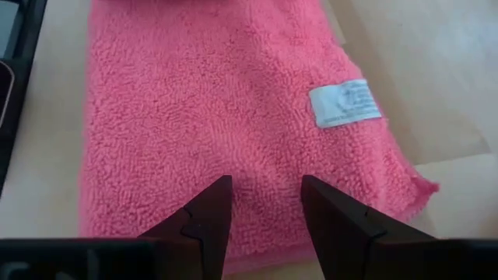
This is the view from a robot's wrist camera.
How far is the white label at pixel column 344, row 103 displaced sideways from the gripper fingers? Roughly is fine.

Right: 3 centimetres.

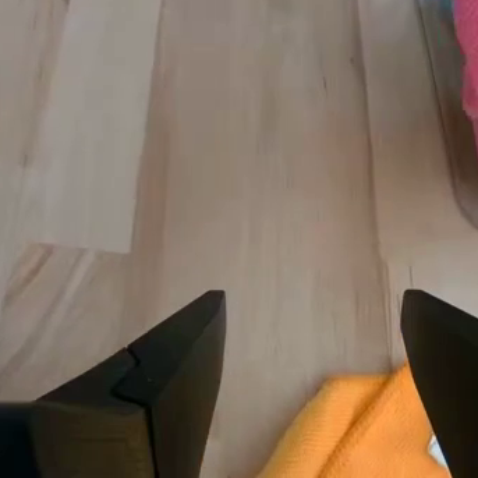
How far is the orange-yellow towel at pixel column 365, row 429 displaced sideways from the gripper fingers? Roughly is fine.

Right: 3 centimetres.

